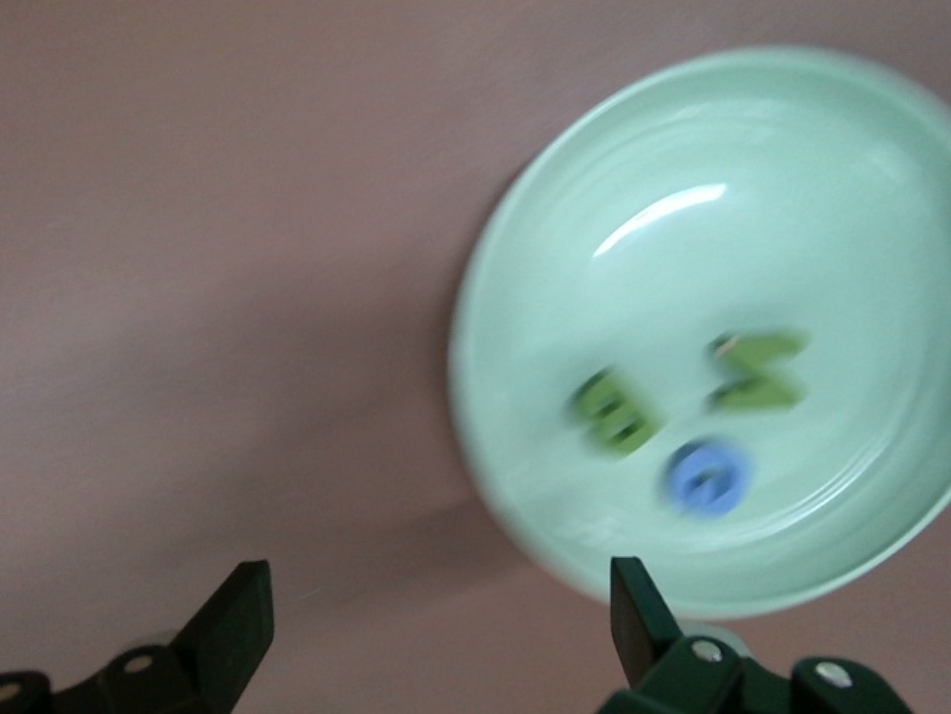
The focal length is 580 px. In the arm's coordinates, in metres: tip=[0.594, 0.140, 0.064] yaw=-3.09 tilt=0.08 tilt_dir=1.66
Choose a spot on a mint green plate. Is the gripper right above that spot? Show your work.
Mint green plate: pixel (754, 189)
Spot straight below the gripper: (449, 475)
Error right in the image ≈ 0.113 m
Error up in the image ≈ 0.109 m
Image right, in the arm's axes = (cos(yaw), sin(yaw)) = (cos(-3.09), sin(-3.09)) = (-0.999, -0.052)
Image up, in the arm's axes = (-sin(yaw), cos(yaw)) = (0.052, -0.999)
Move = error right × image right + error up × image up = 0.113 × (-0.999, -0.052) + 0.109 × (0.052, -0.999) = (-0.107, -0.115) m
Target = tip + move = (0.594, 0.140) + (-0.107, -0.115) = (0.487, 0.025) m
Distance to move = √((-0.107)² + (-0.115)²) = 0.157 m
Lined up (within 0.02 m)? 0.157 ≥ 0.02, so no
